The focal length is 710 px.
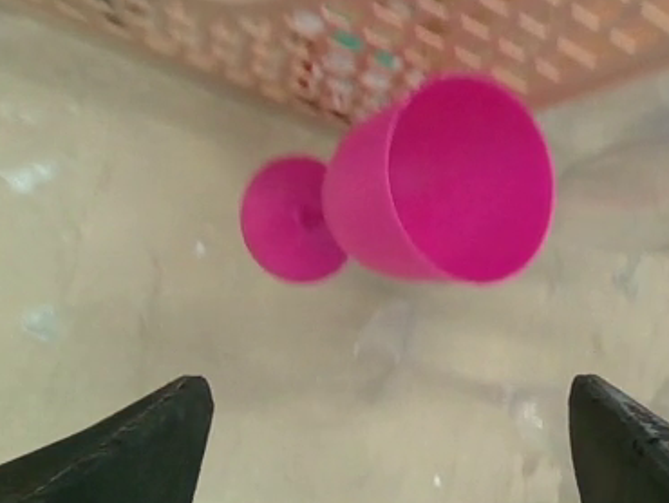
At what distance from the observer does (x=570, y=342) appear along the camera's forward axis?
20.09 inches

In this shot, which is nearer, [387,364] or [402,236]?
[402,236]

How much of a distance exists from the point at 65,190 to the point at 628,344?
1.376 feet

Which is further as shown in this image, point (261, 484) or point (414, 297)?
point (414, 297)

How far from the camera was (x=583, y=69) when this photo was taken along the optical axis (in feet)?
0.93

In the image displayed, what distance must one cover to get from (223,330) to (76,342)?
0.241ft

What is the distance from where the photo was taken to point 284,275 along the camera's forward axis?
412mm

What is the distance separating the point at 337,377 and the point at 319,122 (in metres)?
0.15

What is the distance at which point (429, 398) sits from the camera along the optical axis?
0.45 metres

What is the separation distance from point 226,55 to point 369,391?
0.21 metres

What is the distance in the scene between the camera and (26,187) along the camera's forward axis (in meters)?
0.36

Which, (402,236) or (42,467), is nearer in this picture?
(42,467)

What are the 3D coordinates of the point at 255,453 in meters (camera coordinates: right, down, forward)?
(-0.043, 0.113, 0.397)

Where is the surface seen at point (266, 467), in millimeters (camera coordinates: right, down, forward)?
(-37, 122, 399)

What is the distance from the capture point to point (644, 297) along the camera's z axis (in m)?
0.55

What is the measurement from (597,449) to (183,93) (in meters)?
0.33

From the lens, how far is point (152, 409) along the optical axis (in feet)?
0.40

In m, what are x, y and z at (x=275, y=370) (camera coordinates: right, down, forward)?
(-0.032, 0.068, 0.406)

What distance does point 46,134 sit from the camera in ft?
1.19

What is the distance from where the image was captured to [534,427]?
489mm

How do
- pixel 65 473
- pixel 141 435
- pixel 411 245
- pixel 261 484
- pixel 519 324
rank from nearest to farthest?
pixel 65 473
pixel 141 435
pixel 411 245
pixel 261 484
pixel 519 324

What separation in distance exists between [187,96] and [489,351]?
253mm

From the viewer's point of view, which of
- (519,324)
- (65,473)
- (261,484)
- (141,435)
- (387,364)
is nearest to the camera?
(65,473)
